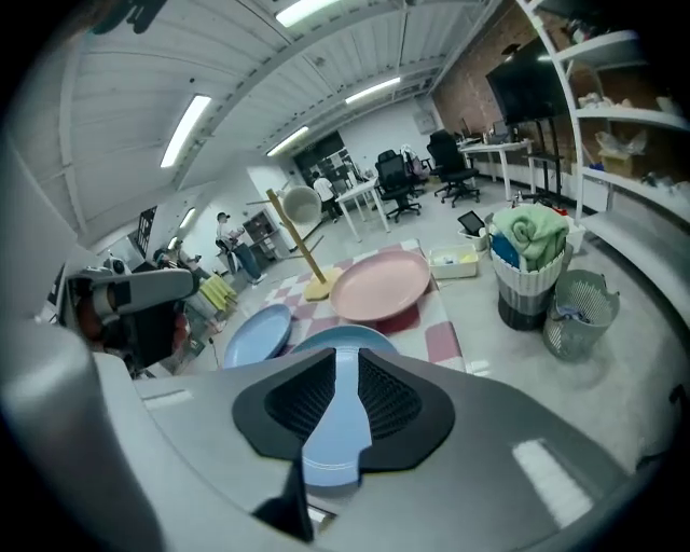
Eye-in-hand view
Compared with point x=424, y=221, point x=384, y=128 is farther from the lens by 5.4 ft.
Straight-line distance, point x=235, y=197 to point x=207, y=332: 10.6 ft.
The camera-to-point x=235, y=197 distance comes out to 11.5 ft.
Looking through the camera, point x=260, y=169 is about 11.6 ft away.
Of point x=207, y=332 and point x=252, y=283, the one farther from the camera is point x=252, y=283.
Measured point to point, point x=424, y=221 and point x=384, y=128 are 12.6 ft apart.
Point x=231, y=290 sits 8.8 ft from the camera.
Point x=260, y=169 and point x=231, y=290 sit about 10.2 ft from each other.
